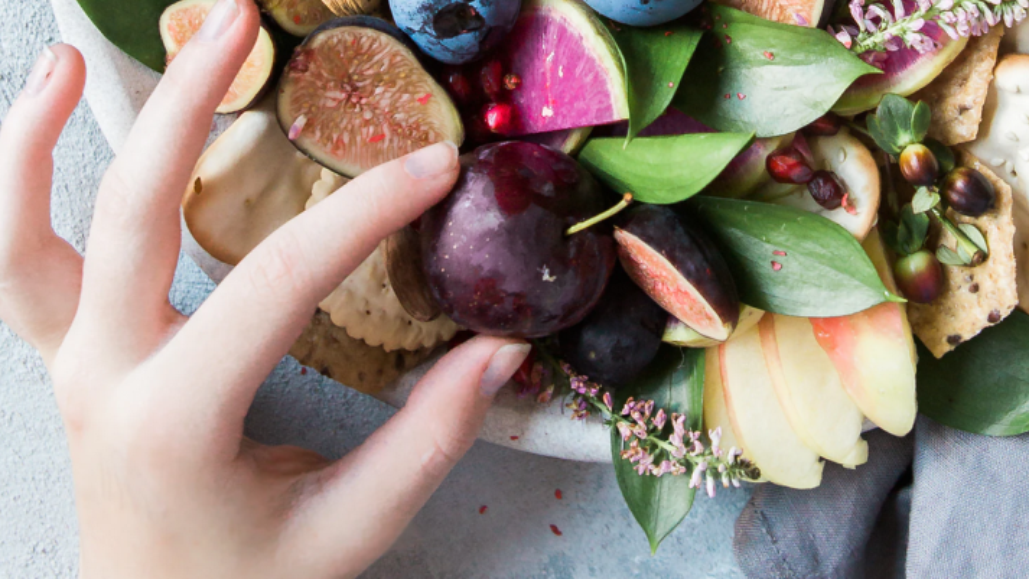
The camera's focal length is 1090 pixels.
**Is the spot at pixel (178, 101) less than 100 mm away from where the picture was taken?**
No

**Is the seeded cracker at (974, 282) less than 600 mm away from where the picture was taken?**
Yes

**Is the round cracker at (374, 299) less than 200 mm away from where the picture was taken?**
No

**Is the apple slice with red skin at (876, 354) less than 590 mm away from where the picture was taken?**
Yes

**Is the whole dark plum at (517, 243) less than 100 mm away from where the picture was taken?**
No

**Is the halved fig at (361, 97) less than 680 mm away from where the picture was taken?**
Yes

